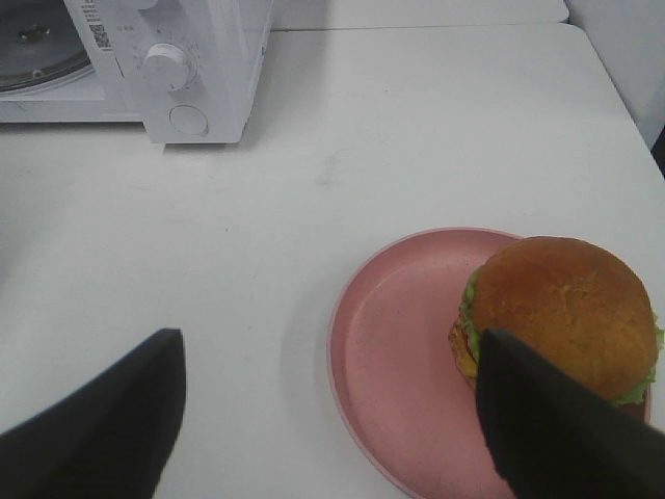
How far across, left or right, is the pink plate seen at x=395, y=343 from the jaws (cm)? 5.1 centimetres to the right
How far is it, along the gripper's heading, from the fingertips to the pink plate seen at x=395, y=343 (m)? About 0.222 metres
